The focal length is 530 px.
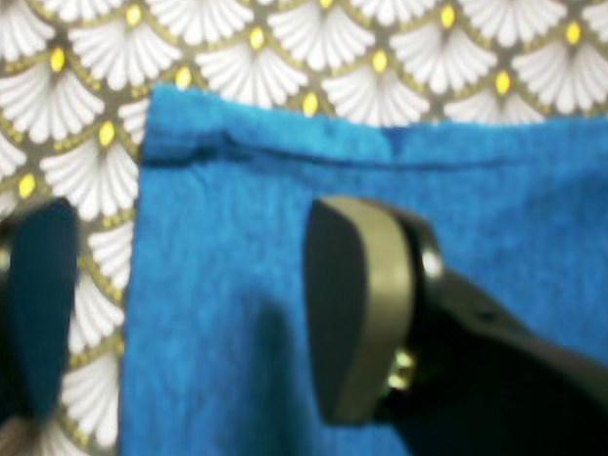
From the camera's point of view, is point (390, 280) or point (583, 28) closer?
point (390, 280)

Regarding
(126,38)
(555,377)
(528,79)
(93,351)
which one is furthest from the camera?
(528,79)

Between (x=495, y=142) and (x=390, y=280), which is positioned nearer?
(x=390, y=280)

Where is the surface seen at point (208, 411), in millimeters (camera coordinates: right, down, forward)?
(-27, 51, 143)

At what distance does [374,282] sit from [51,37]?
0.438ft

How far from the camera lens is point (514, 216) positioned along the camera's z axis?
0.577 feet

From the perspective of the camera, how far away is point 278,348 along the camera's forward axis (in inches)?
5.94

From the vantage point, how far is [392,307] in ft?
0.279

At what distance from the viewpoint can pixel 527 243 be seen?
0.574ft

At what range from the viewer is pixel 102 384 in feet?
0.459

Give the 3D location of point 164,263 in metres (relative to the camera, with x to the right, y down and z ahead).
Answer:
(-0.041, 0.010, 0.150)

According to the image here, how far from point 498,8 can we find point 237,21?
0.086 meters

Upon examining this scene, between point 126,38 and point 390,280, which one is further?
point 126,38

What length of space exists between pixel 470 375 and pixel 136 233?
10.3cm

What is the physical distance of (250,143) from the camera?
0.159 metres

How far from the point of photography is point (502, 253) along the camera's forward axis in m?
0.173

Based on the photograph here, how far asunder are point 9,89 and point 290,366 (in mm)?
118

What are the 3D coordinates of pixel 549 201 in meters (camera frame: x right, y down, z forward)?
(0.072, -0.007, 0.178)

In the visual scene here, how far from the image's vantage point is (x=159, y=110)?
155 millimetres

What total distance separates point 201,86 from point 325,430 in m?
0.108

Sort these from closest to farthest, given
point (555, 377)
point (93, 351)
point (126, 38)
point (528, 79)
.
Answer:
point (555, 377)
point (93, 351)
point (126, 38)
point (528, 79)

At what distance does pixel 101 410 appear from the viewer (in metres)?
0.138

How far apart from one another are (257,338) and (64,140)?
3.25 inches
